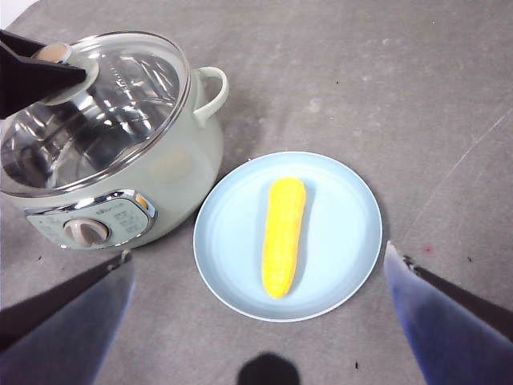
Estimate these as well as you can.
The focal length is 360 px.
Align with the corn: left or right?
Answer:
right
Determine the left-right offset of the plate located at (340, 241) from the fingertips. (in cm) Just the number. Positive means left.
Answer:
-8.4
Estimate the distance from the camera to the plate. (in cm) Just the number.
Answer:
38.8
The corn — how far ahead of the fingertips along the approach axis? (in cm) Just the number.
Answer:
20.9
